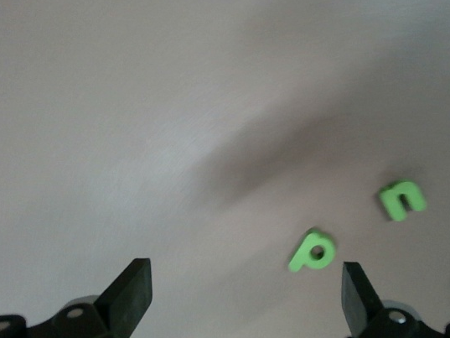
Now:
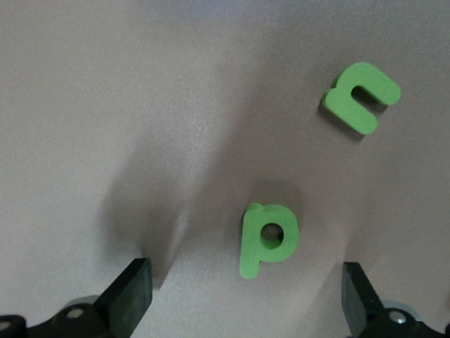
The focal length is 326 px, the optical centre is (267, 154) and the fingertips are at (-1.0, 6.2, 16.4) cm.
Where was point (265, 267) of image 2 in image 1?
[305, 269]
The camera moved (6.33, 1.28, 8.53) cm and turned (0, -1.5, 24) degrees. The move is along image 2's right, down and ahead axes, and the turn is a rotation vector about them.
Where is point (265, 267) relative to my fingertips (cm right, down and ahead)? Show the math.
In image 1: (305, 269)
Lens distortion: small
Without the rotation = (305, 269) rotated by (0, 1.5, -24) degrees = (357, 242)
Parallax in x = 357 - 265 = 92 px
Pixels from centre = 357 - 267 = 90 px
Depth = (focal length × move right - pixels from centre × move ahead) / parallax = (326 × 6.33 - 90 × 8.53) / 92 = (2063.58 - 767.7) / 92 = 1295.88 / 92 = 14.1 cm
Right of the camera = (x - centre x) × depth / focal length = (265 - 267) × 14.1 / 326 = -0.1 cm
Down from the camera = (y - centre y) × depth / focal length = (267 - 154) × 14.1 / 326 = 4.9 cm
Offset = (right, down, depth) - fingertips = (-0.1, 4.9, 14.1) - (-1.0, 6.2, 16.4) = (0.9, -1.3, -2.3) cm
Is that point where the fingertips would close? maybe
